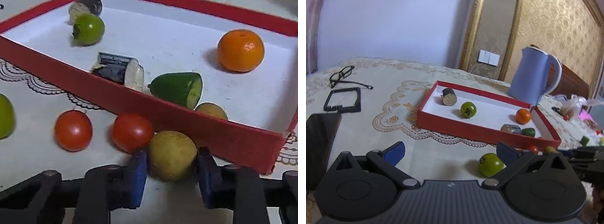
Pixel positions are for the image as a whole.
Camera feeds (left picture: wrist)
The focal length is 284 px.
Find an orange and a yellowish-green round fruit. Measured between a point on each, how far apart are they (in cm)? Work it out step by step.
Orange: pixel (241, 50), depth ≈ 24.6 cm
Yellowish-green round fruit: pixel (172, 156), depth ≈ 12.9 cm
Offset across the image ≈ 8.9 cm
Depth offset = 24.6 - 12.9 = 11.7 cm
Straight-line distance = √(offset across the image² + depth offset²) = √(8.9² + 11.7²) = 14.7 cm
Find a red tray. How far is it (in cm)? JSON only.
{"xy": [213, 133], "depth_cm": 16.5}
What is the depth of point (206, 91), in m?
0.238
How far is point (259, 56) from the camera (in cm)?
24.7
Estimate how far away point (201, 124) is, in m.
0.165
